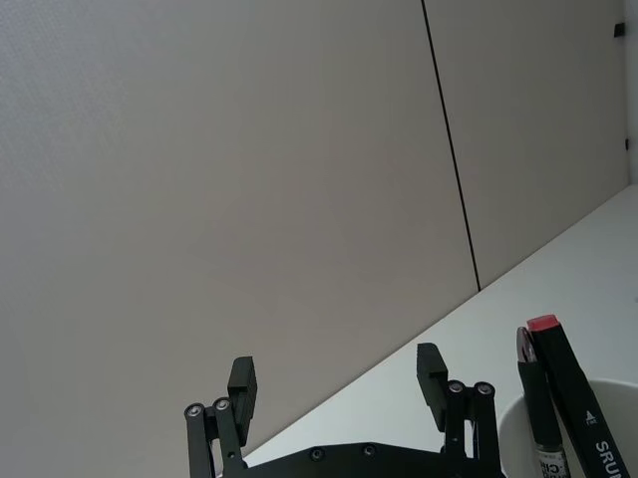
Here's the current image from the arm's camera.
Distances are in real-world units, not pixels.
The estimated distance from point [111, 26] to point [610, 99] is 27.7 inches.
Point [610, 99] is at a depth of 24.4 inches.
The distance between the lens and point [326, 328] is 15.8 inches.
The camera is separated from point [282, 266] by 14.6 inches.
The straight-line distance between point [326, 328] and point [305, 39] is 11.0 inches.
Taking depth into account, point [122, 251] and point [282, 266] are 5.4 inches apart.
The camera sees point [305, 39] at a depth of 14.0 inches.
